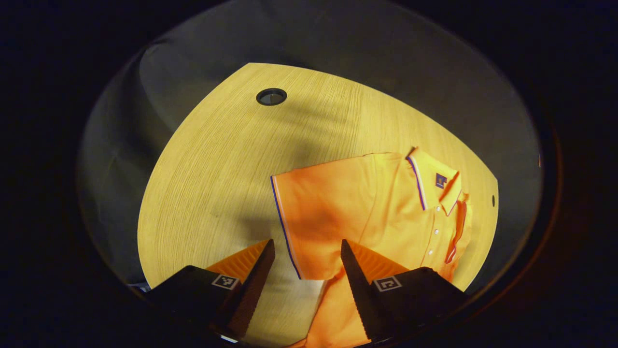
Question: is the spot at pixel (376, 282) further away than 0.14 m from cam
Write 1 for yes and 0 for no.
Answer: 0

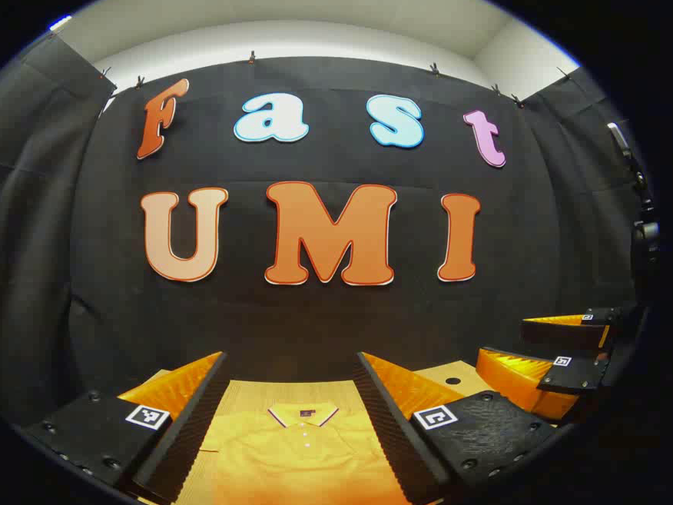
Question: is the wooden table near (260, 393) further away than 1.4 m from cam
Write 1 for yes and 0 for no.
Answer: 0

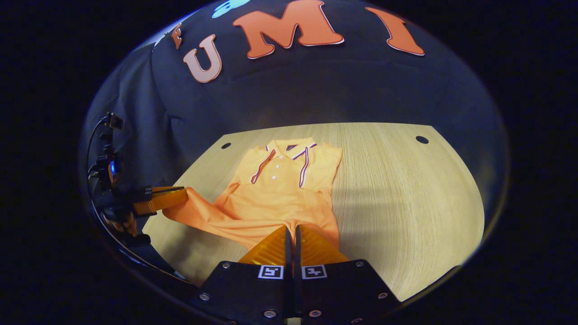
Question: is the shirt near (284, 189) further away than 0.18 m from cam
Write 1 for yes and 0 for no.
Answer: 1

